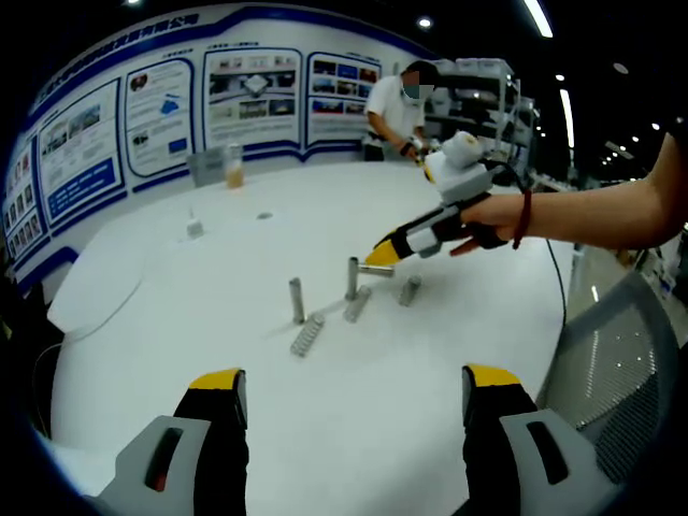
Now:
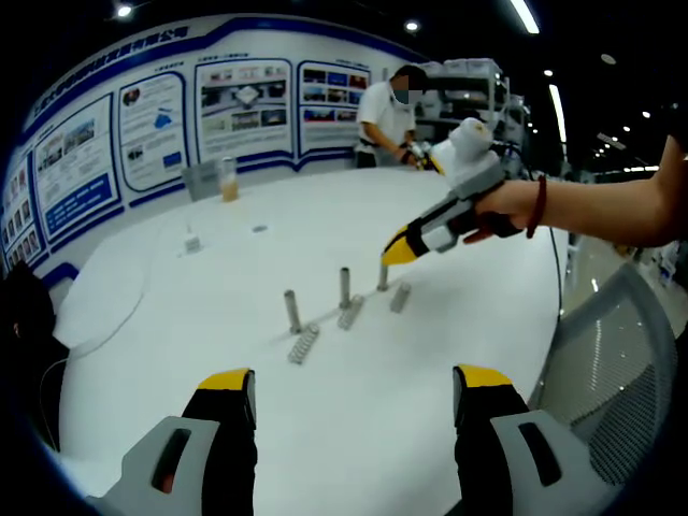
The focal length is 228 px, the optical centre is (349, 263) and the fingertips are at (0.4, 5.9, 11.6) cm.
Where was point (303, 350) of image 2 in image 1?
[307, 342]
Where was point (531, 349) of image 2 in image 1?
[536, 352]
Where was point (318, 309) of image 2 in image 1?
[324, 299]
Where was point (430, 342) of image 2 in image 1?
[437, 339]
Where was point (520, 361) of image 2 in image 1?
[526, 363]
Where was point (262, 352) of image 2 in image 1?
[263, 343]
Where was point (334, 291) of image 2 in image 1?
[342, 281]
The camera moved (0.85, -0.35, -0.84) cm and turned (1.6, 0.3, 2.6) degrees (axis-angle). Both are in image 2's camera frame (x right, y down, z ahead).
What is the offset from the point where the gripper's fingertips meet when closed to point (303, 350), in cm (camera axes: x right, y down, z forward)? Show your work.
In image 1: (307, 342)
Lens distortion: small
With the camera's turn undone = (307, 342) rotated by (-1.6, -0.3, -2.6) degrees = (309, 351)
Shift in x = 309 − 303 = 6 px, too small to triangulate
Depth ≈ 23.4 cm
Right of the camera ≈ -5.0 cm
Down from the camera ≈ 9.6 cm
Offset = (right, down, depth) − fingertips = (-5.0, 9.6, 23.4) − (0.4, 5.9, 11.6) = (-5.4, 3.7, 11.8) cm
Would the fingertips close on that exact spot? no
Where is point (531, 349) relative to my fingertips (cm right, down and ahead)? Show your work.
In image 1: (536, 352)
Lens distortion: too large to triangulate
Depth ≈ 21.1 cm
Right of the camera ≈ 23.7 cm
Down from the camera ≈ 11.3 cm
Offset = (right, down, depth) − fingertips = (23.7, 11.3, 21.1) − (0.4, 5.9, 11.6) = (23.3, 5.4, 9.5) cm
Would the fingertips close on that exact spot? no
